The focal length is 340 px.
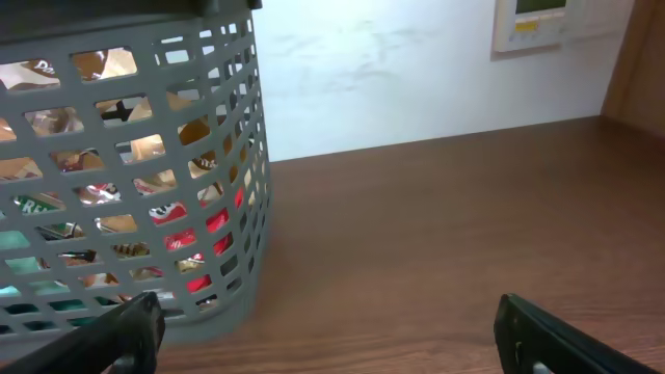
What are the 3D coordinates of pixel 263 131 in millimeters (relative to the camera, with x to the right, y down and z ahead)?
(-76, -63, 385)

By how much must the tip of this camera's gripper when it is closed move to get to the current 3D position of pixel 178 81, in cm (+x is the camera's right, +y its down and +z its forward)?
(-8.6, -9.5, 9.7)

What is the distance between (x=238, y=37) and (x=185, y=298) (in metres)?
0.215

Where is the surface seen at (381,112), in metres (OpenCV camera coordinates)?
(0.093, -0.131, 0.600)

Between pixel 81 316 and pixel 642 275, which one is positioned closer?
pixel 81 316

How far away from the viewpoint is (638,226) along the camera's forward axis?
0.360 metres

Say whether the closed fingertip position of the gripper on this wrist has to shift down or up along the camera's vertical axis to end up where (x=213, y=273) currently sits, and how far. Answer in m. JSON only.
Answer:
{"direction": "down", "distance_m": 0.033}

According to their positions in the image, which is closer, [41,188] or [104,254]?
[41,188]

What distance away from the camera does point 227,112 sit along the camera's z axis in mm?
246

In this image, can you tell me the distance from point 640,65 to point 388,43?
0.423 meters

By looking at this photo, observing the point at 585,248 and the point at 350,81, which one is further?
the point at 350,81

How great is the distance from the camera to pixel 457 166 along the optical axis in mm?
525

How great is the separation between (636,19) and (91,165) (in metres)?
0.778

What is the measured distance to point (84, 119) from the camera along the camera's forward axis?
0.179 meters

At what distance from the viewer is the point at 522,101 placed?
24.01 inches

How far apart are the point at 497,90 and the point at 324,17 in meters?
0.329

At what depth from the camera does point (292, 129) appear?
1.975ft

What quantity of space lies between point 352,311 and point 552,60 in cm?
56.1

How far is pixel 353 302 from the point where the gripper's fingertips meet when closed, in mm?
236

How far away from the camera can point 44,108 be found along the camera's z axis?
0.567 feet

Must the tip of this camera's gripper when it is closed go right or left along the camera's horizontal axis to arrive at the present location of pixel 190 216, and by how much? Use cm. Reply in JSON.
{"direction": "left", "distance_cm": 9.4}

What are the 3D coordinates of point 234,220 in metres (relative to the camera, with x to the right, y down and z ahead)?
(-0.075, 0.027, 0.266)

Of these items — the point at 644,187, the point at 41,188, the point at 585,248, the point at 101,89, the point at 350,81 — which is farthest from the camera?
the point at 350,81

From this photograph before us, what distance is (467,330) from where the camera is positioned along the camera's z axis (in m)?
0.278

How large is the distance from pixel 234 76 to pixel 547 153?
0.495m

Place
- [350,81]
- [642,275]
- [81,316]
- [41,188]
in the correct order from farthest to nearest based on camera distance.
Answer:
[350,81] > [642,275] > [81,316] > [41,188]

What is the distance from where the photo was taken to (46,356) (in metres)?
0.060
